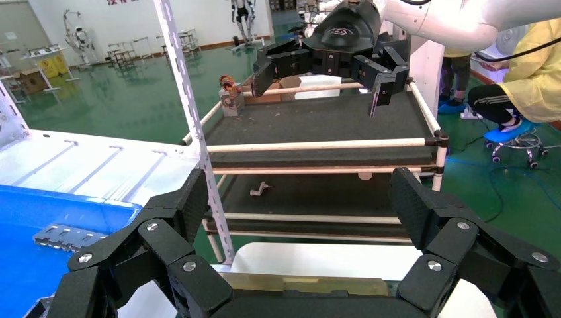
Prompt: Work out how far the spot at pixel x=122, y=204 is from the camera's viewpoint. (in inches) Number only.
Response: 16.9

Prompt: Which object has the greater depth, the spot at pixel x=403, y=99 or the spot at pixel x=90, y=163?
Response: spot at pixel x=403, y=99

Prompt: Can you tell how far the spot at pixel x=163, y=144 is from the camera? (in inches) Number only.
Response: 28.1

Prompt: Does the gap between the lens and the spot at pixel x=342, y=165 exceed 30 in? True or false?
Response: true

